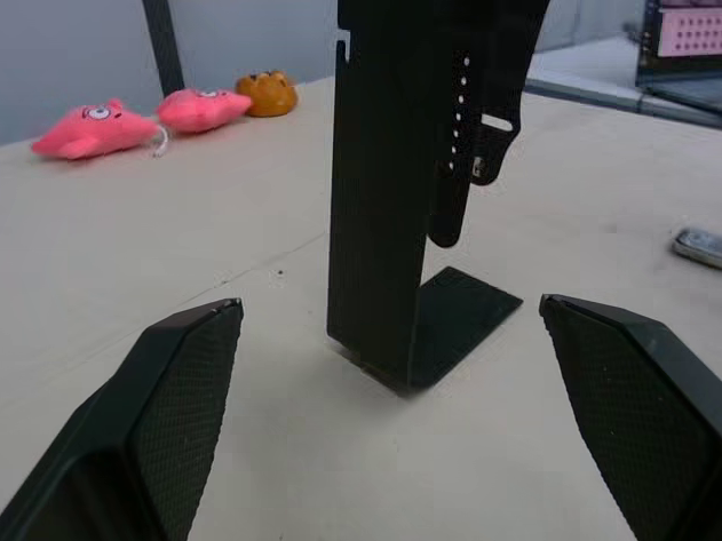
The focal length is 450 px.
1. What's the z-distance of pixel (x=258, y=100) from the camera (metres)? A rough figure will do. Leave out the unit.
0.59
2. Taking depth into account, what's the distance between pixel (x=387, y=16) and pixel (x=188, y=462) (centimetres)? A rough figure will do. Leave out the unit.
14
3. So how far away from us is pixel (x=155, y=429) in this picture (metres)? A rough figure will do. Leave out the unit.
0.06
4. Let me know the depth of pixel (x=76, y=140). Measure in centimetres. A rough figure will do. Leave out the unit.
46
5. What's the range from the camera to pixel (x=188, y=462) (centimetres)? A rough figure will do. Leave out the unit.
7
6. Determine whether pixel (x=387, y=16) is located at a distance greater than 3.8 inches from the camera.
yes
